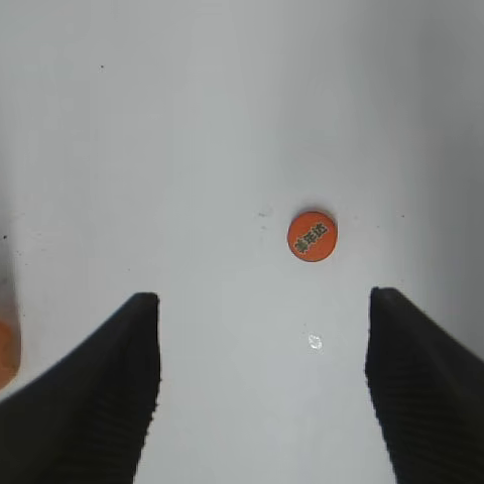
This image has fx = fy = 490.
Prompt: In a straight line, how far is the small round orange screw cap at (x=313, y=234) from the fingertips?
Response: 0.158 m

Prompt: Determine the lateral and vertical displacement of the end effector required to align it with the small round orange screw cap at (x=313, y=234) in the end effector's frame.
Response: right: 0.030 m; down: 0.046 m

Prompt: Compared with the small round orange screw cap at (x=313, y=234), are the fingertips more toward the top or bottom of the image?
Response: bottom

